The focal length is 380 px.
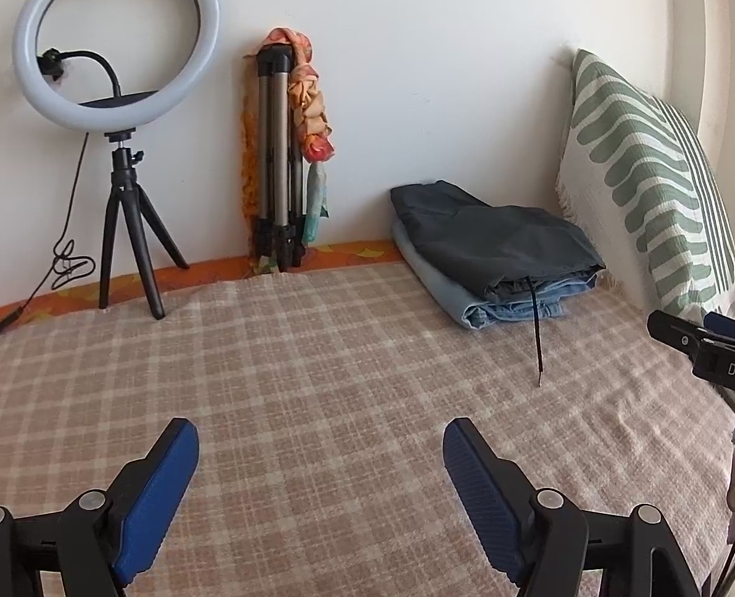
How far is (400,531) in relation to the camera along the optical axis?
0.746 feet

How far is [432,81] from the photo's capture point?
20.31 inches

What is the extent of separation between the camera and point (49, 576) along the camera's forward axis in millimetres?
136

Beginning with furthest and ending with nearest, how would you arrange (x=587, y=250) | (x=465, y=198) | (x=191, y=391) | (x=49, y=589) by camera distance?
1. (x=465, y=198)
2. (x=587, y=250)
3. (x=191, y=391)
4. (x=49, y=589)

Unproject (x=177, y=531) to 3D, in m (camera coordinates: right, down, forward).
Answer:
(-0.128, 0.162, 0.202)

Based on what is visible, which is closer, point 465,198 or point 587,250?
point 587,250

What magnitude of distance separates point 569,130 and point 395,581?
0.787 meters

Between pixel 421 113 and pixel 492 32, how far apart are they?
0.699 feet

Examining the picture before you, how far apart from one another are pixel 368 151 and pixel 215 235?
0.261 meters

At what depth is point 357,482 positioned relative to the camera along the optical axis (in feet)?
0.850

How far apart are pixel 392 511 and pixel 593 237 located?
59.8cm

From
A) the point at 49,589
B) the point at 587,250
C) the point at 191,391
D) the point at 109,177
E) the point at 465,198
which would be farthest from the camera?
the point at 465,198

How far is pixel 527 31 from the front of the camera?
51.5 centimetres

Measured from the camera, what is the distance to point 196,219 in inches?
19.27

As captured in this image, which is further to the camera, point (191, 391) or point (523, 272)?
point (523, 272)

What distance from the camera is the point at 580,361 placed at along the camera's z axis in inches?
16.03

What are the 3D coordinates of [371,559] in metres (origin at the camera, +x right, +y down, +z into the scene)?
(0.008, 0.172, 0.208)

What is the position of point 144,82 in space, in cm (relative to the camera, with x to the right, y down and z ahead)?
(-26.4, -27.5, 35.2)

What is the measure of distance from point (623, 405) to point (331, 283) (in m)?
0.394

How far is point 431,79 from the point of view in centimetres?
51.5

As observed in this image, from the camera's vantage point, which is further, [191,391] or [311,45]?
[311,45]

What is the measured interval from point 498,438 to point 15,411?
47.5 cm

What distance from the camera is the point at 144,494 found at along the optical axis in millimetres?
64
